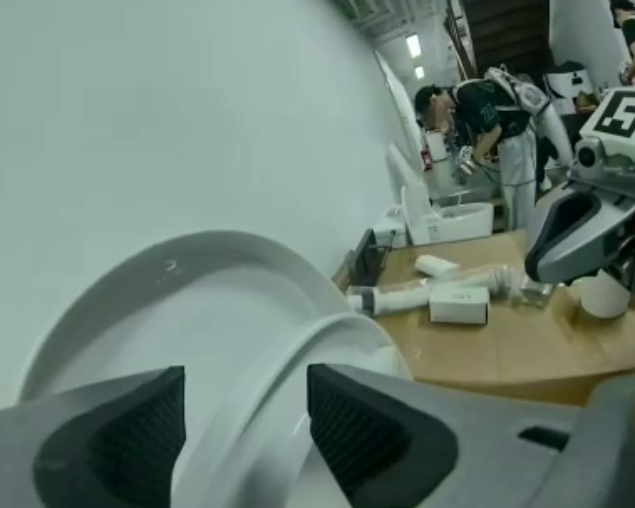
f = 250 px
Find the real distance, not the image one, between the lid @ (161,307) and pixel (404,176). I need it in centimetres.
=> 197.8 cm.
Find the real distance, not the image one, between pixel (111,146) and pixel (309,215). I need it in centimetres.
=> 57.0 cm.
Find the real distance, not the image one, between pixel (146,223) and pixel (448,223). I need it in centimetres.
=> 191.6 cm.
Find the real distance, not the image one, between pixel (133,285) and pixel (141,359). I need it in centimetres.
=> 4.8 cm.
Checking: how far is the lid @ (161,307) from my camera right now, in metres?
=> 0.147 m.
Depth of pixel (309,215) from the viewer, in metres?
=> 0.779 m.
